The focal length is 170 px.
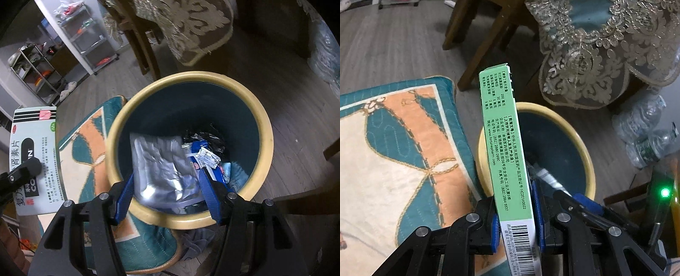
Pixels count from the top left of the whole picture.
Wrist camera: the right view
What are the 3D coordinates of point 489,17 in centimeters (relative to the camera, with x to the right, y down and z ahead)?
(-19.5, -103.2, 116.7)

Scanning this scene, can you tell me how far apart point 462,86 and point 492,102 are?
23.33 inches

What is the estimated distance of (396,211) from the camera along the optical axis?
0.566 ft

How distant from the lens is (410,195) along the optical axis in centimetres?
19.3

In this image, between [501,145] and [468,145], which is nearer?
[501,145]

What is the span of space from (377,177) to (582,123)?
97.9cm

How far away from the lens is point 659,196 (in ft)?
0.352

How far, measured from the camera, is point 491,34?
0.454 m

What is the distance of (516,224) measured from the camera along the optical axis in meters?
0.080

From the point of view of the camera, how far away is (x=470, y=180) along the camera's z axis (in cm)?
24.2

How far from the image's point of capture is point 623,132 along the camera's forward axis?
109.6 cm

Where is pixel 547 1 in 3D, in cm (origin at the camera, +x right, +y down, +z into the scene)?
(8.5, -33.3, 30.0)

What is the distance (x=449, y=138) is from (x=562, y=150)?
0.265 m

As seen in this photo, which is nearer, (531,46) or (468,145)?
(468,145)

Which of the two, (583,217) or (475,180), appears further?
(475,180)

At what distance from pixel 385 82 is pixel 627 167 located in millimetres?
1465

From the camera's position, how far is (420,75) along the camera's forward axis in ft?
1.912

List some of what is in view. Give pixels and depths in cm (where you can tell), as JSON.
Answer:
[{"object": "wooden chair", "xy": [495, 26], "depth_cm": 43.2}, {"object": "grey wood-plank floor", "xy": [382, 45]}]
